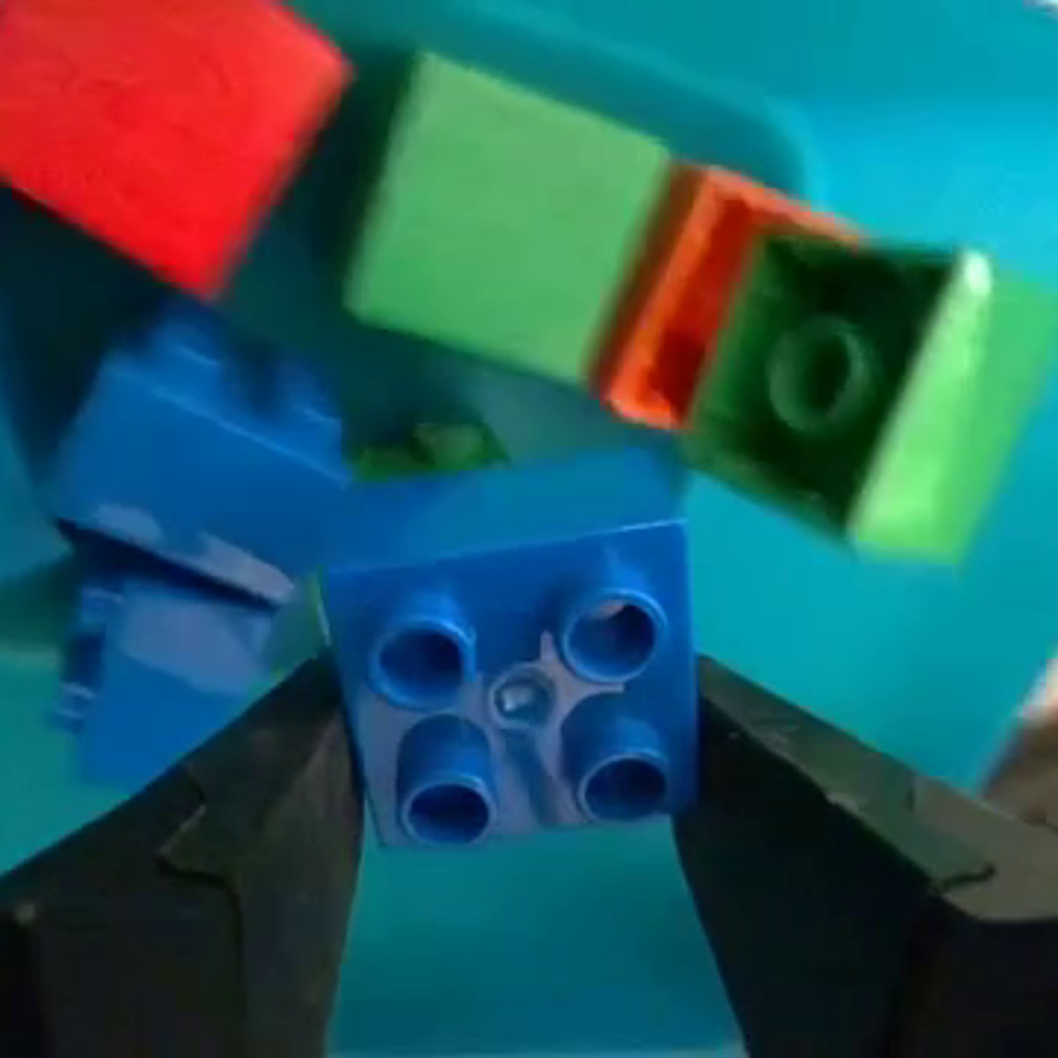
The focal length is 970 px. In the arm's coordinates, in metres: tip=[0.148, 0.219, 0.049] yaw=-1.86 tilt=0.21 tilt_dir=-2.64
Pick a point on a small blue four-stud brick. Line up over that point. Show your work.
Small blue four-stud brick: pixel (506, 692)
Spot straight below the gripper: (532, 697)
Error right in the picture: about -0.006 m
Error up in the picture: about 0.015 m
Picture right, in the arm's axes = (cos(yaw), sin(yaw)) = (cos(-1.86), sin(-1.86)) = (-0.285, -0.958)
Picture up, in the arm's axes = (-sin(yaw), cos(yaw)) = (0.958, -0.285)
Move = error right * picture right + error up * picture up = -0.006 * (-0.285, -0.958) + 0.015 * (0.958, -0.285) = (0.016, 0.001) m
Goal = tip + move = (0.148, 0.219) + (0.016, 0.001) = (0.164, 0.220) m
Distance to move = sqrt(0.016^2 + 0.001^2) = 0.016 m
Lined up already (within 0.02 m)? 0.016 < 0.02, so yes
